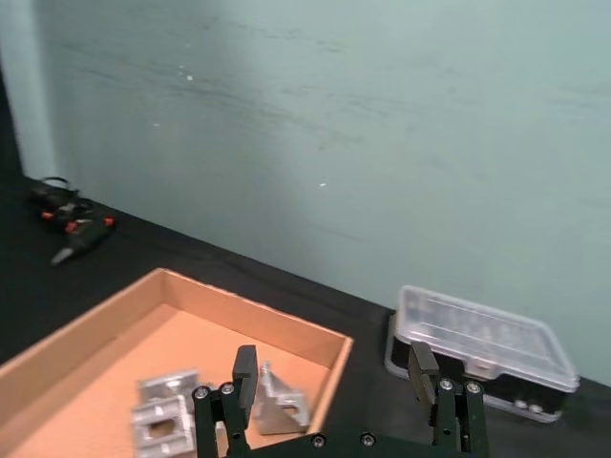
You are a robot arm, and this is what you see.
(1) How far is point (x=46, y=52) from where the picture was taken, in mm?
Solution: roughly 871 millimeters
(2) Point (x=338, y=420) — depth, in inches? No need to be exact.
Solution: roughly 12 inches
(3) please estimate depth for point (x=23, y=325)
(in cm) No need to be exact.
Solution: roughly 33 centimeters
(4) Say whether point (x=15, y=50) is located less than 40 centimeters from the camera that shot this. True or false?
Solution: false
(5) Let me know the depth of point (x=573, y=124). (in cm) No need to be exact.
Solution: roughly 54 centimeters
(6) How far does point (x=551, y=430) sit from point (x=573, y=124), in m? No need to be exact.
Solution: roughly 0.43 meters
